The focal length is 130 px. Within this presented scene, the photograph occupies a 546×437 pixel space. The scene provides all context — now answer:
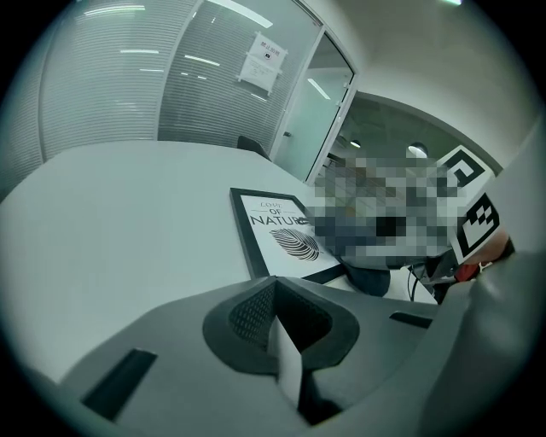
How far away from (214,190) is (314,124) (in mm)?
2192

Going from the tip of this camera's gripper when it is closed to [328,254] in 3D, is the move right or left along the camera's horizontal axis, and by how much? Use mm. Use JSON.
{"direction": "right", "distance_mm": 76}

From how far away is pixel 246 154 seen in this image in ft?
1.88

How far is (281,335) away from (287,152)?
234.6 cm

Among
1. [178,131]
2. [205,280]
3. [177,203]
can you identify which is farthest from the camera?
[178,131]

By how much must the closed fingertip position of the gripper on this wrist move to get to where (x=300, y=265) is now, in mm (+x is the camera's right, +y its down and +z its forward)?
(25, 7, 38)

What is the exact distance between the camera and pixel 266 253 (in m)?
0.15

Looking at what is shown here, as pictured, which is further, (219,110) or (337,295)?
(219,110)

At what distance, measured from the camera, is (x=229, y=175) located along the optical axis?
0.30m

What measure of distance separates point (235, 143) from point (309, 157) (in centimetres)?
142.3

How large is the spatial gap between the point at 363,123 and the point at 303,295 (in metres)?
4.49

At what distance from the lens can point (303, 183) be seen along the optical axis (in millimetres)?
481

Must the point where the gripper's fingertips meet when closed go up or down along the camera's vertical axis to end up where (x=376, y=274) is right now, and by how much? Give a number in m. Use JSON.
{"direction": "down", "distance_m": 0.024}

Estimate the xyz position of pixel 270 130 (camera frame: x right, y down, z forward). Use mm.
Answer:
(-21, -879, 1185)

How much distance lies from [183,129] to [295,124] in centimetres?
165.0

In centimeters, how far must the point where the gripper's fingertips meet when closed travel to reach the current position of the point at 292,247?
6.4

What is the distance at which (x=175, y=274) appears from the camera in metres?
0.09

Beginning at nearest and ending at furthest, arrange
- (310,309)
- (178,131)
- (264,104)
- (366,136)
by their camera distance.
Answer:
(310,309)
(178,131)
(264,104)
(366,136)

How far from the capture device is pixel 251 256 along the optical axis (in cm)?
13.5

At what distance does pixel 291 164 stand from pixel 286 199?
2096 millimetres

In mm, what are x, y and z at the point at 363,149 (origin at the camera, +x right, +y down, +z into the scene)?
(2616, -1900, 3034)

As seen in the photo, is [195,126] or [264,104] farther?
[264,104]

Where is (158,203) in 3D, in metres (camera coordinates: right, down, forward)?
(-0.162, -0.017, 0.147)

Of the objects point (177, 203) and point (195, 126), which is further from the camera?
point (195, 126)

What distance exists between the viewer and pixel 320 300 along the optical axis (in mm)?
62

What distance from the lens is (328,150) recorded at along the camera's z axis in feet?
6.46

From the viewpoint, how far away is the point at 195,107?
69.9 centimetres
